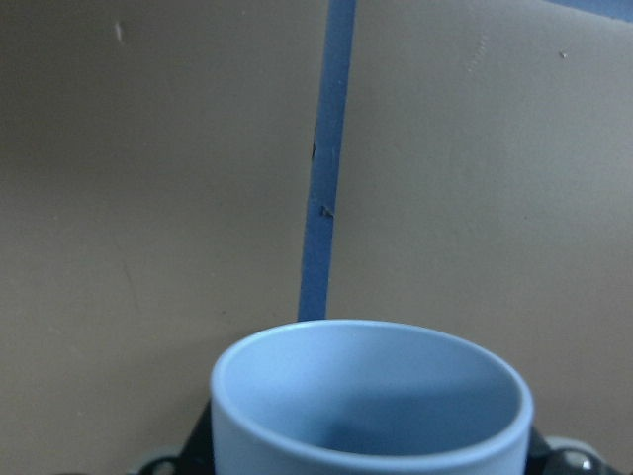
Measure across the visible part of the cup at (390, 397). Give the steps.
Physical size ≈ 8.8 cm
Edge pixels: (212, 397), (530, 397)
Size in the image = 530 - 212 = 318 px
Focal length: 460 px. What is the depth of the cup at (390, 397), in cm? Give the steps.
Distance from the camera = focal length * physical size / size in the image = 460 * 8.8 / 318 = 12.7 cm
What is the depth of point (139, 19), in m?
0.155
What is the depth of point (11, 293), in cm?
14.6
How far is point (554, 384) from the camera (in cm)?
18.5
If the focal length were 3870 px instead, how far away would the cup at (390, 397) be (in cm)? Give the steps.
Distance from the camera = focal length * physical size / size in the image = 3870 * 8.8 / 318 = 107.1 cm
